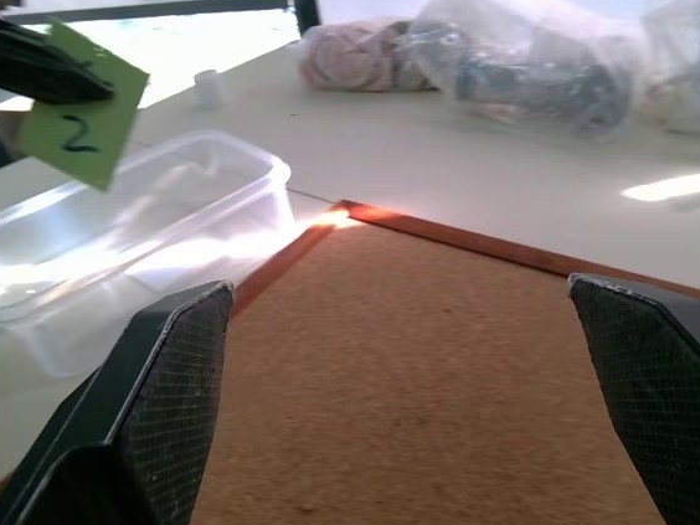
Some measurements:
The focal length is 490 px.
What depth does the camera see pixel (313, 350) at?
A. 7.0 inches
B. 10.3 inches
B. 10.3 inches
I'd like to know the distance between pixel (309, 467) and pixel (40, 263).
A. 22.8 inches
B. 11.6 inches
B. 11.6 inches
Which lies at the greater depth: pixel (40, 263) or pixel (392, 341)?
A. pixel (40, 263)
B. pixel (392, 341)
A. pixel (40, 263)
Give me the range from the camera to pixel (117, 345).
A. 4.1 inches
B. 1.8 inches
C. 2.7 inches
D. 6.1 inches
C. 2.7 inches
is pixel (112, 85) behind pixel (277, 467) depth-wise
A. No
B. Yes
B. Yes
